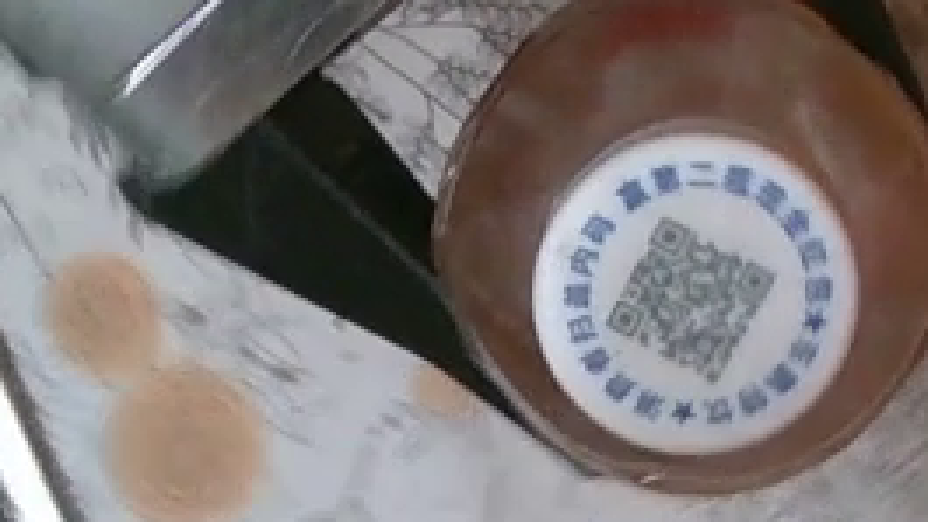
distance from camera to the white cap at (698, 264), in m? 0.119 m
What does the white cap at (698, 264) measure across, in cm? 2.8 cm
